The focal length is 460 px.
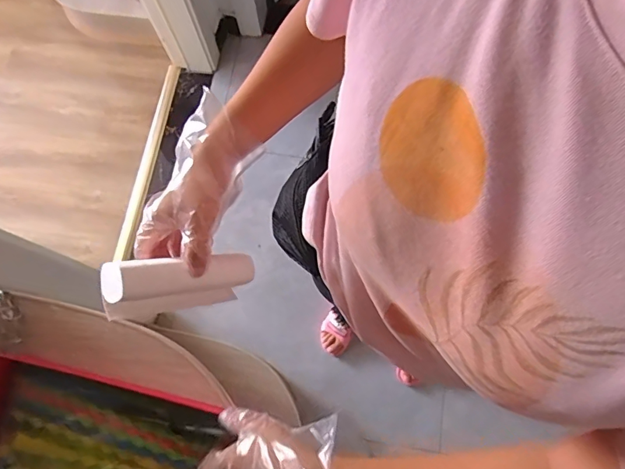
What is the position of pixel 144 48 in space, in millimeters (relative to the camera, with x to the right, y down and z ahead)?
(-595, -661, 1636)

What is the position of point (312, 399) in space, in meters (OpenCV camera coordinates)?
(0.001, 0.460, 1.285)

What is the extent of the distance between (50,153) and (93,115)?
0.193m

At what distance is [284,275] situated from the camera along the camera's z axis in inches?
55.04

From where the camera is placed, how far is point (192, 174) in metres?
0.405

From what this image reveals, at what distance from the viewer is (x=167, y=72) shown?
5.462 ft

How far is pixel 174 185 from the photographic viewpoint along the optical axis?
16.56 inches

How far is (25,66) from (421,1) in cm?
186.2

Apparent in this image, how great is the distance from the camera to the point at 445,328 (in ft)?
0.849

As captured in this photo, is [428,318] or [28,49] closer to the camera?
[428,318]

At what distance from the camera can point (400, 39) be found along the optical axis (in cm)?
22.9

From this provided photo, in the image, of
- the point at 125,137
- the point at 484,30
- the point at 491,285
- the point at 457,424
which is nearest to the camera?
the point at 484,30

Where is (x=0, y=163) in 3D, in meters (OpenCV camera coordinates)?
(-1.041, -0.237, 1.539)

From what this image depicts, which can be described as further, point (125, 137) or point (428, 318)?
point (125, 137)

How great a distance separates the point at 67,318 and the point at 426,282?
1.593 ft

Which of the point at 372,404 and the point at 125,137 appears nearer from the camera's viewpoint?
the point at 372,404

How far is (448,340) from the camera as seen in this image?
0.260m

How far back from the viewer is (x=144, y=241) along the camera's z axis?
0.438 m

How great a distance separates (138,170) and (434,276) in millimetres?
1434

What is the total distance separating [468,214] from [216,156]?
0.255 metres

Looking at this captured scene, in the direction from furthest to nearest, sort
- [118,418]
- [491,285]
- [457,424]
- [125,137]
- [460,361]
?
[125,137] → [457,424] → [118,418] → [460,361] → [491,285]

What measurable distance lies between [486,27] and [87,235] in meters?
1.485

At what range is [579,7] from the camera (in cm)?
17.0
